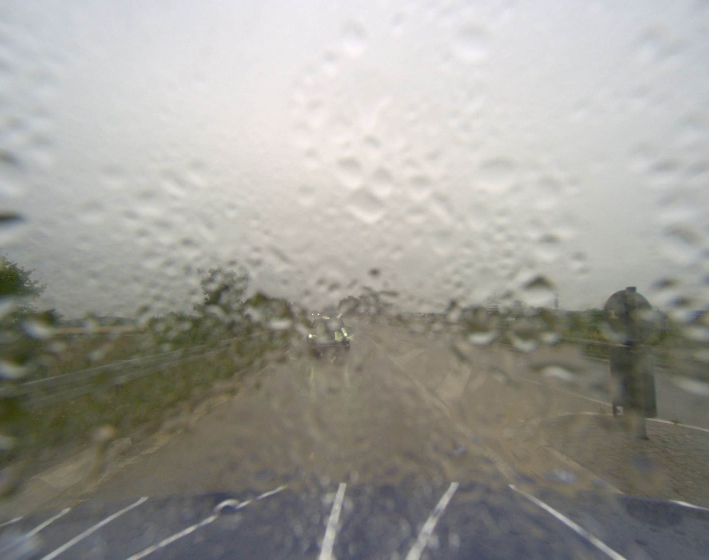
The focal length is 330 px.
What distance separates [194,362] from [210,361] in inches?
33.1

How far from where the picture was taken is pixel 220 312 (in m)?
22.2

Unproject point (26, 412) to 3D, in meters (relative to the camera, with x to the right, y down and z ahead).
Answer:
(-3.41, 1.37, 3.19)

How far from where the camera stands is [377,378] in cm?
835

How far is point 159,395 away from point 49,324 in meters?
4.85

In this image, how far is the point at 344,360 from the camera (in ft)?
37.8

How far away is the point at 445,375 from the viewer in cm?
843

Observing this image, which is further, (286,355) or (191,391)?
(286,355)

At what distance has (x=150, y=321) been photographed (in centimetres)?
1034

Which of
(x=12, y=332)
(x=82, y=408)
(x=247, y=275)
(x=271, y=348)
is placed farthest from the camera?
(x=247, y=275)

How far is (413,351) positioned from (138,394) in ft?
33.4

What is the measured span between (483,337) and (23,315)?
1877cm

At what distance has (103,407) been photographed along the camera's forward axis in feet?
15.0

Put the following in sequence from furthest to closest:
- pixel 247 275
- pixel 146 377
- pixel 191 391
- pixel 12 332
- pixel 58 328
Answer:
pixel 247 275 → pixel 58 328 → pixel 12 332 → pixel 191 391 → pixel 146 377

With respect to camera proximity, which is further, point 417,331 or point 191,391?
point 417,331

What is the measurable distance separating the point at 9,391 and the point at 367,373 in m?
9.40

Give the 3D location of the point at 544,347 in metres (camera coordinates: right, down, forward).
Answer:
(7.80, 2.81, 13.64)

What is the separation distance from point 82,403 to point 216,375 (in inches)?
157

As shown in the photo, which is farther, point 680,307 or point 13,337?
point 680,307

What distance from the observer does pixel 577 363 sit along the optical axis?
39.5 feet

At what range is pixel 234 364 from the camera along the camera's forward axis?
9457mm

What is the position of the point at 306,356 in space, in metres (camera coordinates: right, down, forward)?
(-1.92, 3.03, 12.72)

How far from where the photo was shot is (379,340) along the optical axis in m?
18.5
